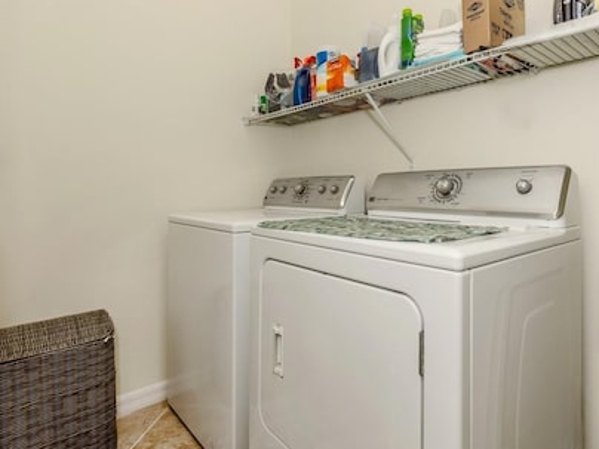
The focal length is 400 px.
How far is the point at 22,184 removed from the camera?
1701 mm

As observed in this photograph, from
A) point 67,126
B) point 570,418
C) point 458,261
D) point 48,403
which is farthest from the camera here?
point 67,126

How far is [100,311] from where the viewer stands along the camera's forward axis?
1757mm

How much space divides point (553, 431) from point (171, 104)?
2.09 m

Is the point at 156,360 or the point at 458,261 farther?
the point at 156,360

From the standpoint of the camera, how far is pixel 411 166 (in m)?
1.81

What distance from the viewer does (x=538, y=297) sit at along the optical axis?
1004mm

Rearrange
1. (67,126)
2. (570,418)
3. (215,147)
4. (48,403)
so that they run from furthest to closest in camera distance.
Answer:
(215,147) → (67,126) → (48,403) → (570,418)

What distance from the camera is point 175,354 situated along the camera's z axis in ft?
6.25

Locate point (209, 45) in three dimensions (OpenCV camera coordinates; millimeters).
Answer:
(-505, -1001, 2258)

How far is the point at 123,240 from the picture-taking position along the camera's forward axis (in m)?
1.98

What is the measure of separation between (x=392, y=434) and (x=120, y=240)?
160 centimetres

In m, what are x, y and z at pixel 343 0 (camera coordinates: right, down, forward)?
(0.23, -1.20, 2.18)

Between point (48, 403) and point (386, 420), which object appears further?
point (48, 403)

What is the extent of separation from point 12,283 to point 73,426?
25.5 inches

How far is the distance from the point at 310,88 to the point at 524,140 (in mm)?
964

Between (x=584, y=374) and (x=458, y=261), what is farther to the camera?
(x=584, y=374)

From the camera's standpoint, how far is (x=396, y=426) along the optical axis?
857 millimetres

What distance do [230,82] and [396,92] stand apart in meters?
1.05

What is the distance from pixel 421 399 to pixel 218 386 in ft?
3.12

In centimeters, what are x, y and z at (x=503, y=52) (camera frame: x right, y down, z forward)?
(61, -51, 121)

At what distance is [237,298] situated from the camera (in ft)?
4.67

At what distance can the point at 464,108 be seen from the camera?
161cm
